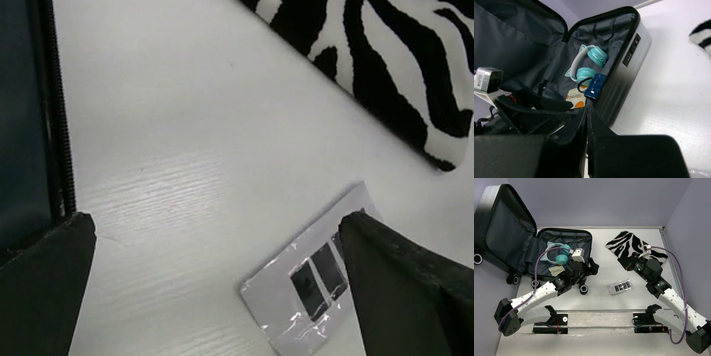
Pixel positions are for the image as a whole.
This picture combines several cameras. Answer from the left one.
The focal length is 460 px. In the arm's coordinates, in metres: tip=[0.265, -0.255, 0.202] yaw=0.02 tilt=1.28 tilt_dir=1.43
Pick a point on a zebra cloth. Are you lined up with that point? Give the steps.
Zebra cloth: at (350, 11)
Where the gripper would land if lowered straight down: (93, 281)
Gap right in the picture ≈ 0.216 m
Gap up in the picture ≈ 0.272 m
Picture right, in the arm's axes = (cos(yaw), sin(yaw)) = (cos(0.02), sin(0.02)) = (1.000, 0.020)
Picture up, in the arm's axes = (-sin(yaw), cos(yaw)) = (-0.020, 1.000)
Move = gap right × picture right + gap up × picture up = 0.216 × (1.000, 0.020) + 0.272 × (-0.020, 1.000) = (0.211, 0.276) m
New position = tip + move = (0.265, -0.255) + (0.211, 0.276) = (0.476, 0.021) m
Length of the move = √(0.211² + 0.276²) = 0.347 m
Lined up (within 0.02 m)? 0.347 ≥ 0.02, so no
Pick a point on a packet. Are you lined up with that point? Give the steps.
Packet: at (309, 289)
Where the gripper would land if lowered straight down: (93, 281)
Gap right in the picture ≈ 0.177 m
Gap up in the picture ≈ 0.002 m
Picture right, in the arm's axes = (cos(yaw), sin(yaw)) = (cos(0.02), sin(0.02)) = (1.000, 0.020)
Picture up, in the arm's axes = (-sin(yaw), cos(yaw)) = (-0.020, 1.000)
Move = gap right × picture right + gap up × picture up = 0.177 × (1.000, 0.020) + 0.002 × (-0.020, 1.000) = (0.177, 0.006) m
New position = tip + move = (0.265, -0.255) + (0.177, 0.006) = (0.442, -0.249) m
Length of the move = √(0.177² + 0.006²) = 0.177 m
Lined up (within 0.02 m)? 0.177 ≥ 0.02, so no
